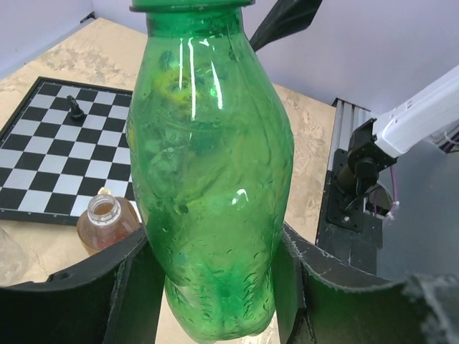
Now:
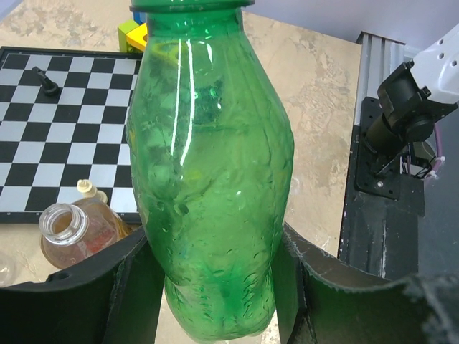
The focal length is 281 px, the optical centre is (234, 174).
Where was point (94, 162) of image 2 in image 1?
[108, 177]
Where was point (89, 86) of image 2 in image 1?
[110, 115]
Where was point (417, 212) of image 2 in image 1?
[377, 245]
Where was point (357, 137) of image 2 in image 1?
[329, 180]
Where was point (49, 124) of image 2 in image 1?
[72, 142]
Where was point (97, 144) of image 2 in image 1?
[112, 163]
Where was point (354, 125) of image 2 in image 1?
[327, 170]
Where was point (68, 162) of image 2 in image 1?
[86, 175]
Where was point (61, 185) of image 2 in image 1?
[78, 193]
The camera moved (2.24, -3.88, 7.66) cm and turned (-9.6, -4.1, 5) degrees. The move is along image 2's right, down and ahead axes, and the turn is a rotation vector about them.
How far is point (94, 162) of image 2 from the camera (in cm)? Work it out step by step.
Match in image 1: (108, 177)
Lens distortion: small
With the camera's turn undone = (108, 177) rotated by (9.6, 4.1, -5) degrees = (129, 140)
Disparity in x = 129 - 94 = 35 px
Pixels from centre = 129 - 234 = -105 px
Depth = (focal length * move right - pixels from centre * move ahead) / disparity = (281 * 2.24 - (-105) * 7.66) / 35 = (629.44 - (-804.3)) / 35 = 1433.74 / 35 = 41.0 cm
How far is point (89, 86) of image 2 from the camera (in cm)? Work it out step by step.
Match in image 1: (110, 115)
Lens distortion: small
With the camera's turn undone = (110, 115) rotated by (9.6, 4.1, -5) degrees = (121, 77)
Disparity in x = 121 - 89 = 32 px
Pixels from centre = 121 - 234 = -113 px
Depth = (focal length * move right - pixels from centre * move ahead) / disparity = (281 * 2.24 - (-113) * 7.66) / 32 = (629.44 - (-865.58)) / 32 = 1495.02 / 32 = 46.7 cm
